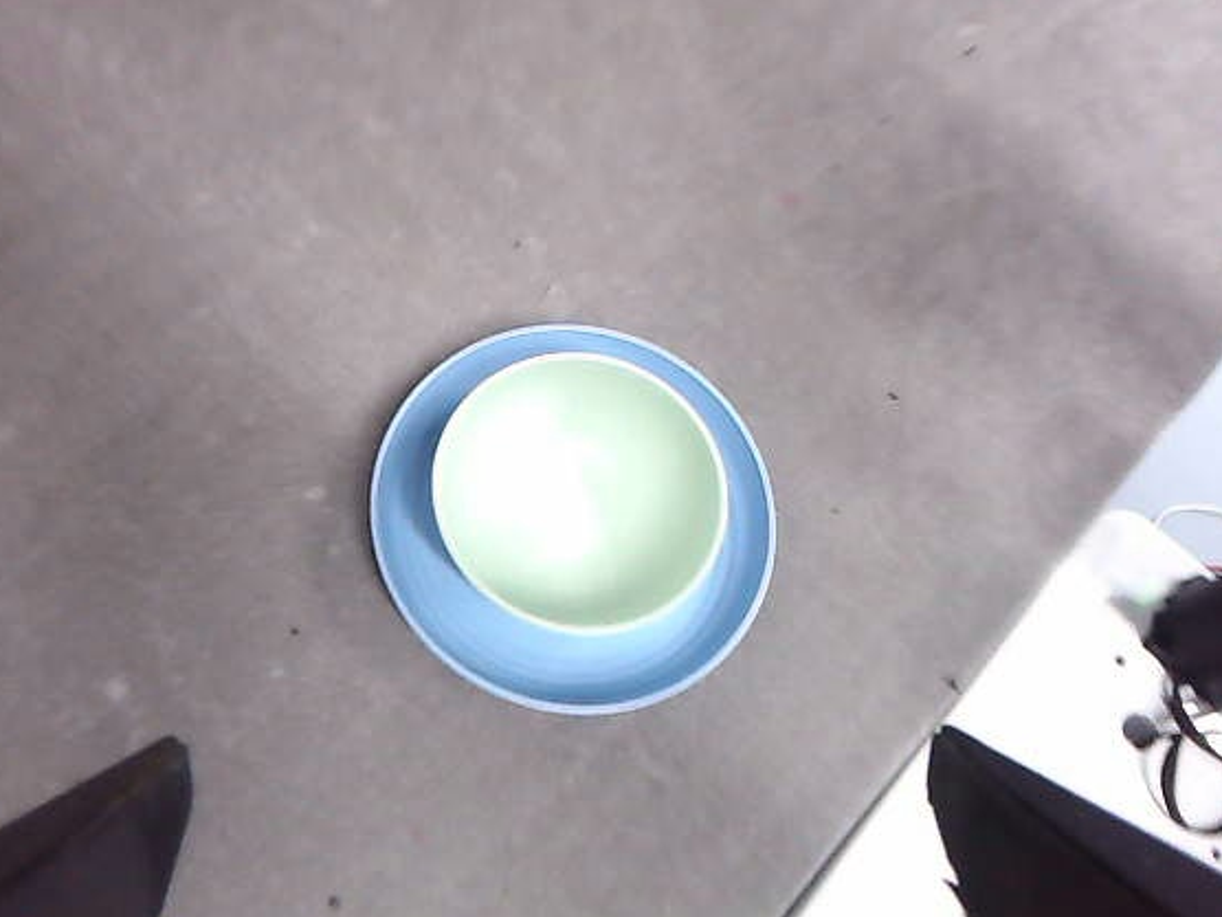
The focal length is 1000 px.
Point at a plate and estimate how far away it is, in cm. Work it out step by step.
Position in the image: (412, 568)
Edge pixels: (370, 520), (774, 520)
Span in pixels = 774 − 370 = 404 px
Actual span ≈ 20.0 cm
Distance from the camera = focal length × actual span ÷ span in pixels = 1000 × 20.0 ÷ 404 = 49.5 cm
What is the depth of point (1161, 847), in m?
0.091
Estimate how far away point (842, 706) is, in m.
0.502
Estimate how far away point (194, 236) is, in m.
0.530
